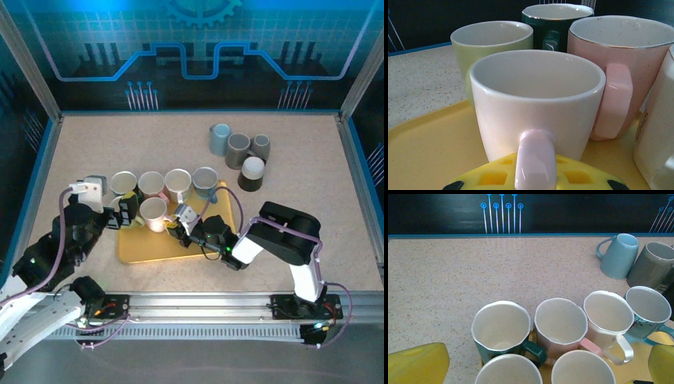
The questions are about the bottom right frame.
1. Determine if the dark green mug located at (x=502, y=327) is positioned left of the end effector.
Yes.
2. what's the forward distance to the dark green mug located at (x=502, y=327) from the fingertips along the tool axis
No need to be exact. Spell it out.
Eight inches.
